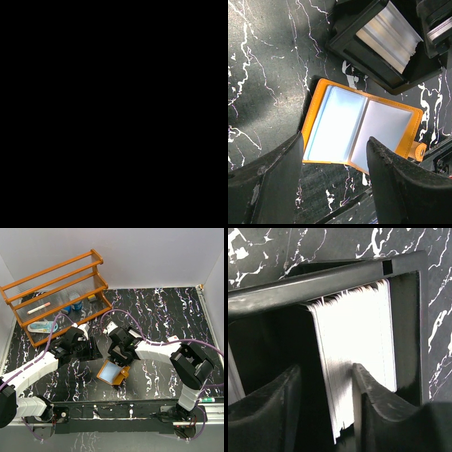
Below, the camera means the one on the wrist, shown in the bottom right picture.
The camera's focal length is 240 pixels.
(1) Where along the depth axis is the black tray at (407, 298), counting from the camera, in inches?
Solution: around 5.9 inches
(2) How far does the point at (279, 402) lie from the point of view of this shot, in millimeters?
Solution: around 90 millimeters
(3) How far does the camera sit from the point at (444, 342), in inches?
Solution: around 12.7 inches
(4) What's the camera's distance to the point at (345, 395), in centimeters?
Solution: around 14.6 centimeters
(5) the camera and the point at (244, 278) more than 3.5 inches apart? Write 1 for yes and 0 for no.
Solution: 1
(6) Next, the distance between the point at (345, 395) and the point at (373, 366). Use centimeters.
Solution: around 2.6 centimeters
